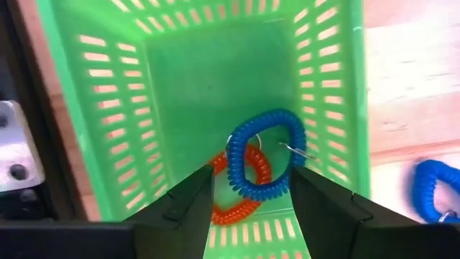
In order to align with the green tray at <101, 108>, should the arm translate left or right?
Answer: Left.
My camera shows the green tray at <101, 108>; should I move up or down in this frame to point straight at it?
Answer: Up.
i need the depth for the green tray at <101, 108>
(in mm)
Answer: Approx. 101 mm.
